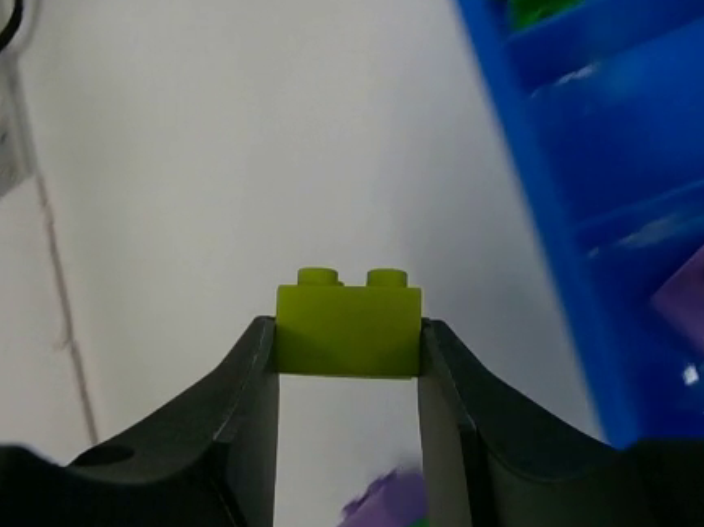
How far would I have to move to get from the yellow-green brick @ (350,314) to the blue tray @ (514,152) in a straight line?
116 millimetres
How far would I have to move to get from the surface at (231,17) to the table @ (238,87) in a straight line?
48 millimetres
How far would I have to move to get from the surface at (226,78) to the surface at (47,91) in a straight line?
163 millimetres
How far would I have to move to get from the surface at (114,13) to the surface at (195,477) in a straight line?
451 millimetres
How far would I have to move to get from the surface at (400,417) to the surface at (499,480) in a straight line?
261 millimetres
Depth of the yellow-green brick @ (350,314) from the viewer?
139 millimetres
What is the depth value of the surface at (499,480)?
67 millimetres
